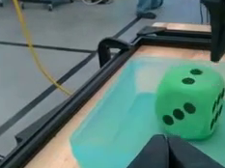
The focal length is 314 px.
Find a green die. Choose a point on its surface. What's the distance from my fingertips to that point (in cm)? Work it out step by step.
Where the fingertips would meet: pixel (165, 145), depth: about 11.0 cm
Green die: pixel (206, 73), depth: about 42.0 cm
Ahead = object depth - fingertip depth = 42.0 - 11.0 = 31.0 cm
Right of the fingertips: about 8.3 cm
Down from the fingertips: about -4.4 cm
Total distance = sqrt(ahead^2 + right^2 + down^2) = sqrt(31.0^2 + 8.3^2 + (-4.4)^2) = 32.4 cm
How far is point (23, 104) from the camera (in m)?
2.13
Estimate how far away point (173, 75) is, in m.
0.41
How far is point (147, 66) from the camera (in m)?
0.53
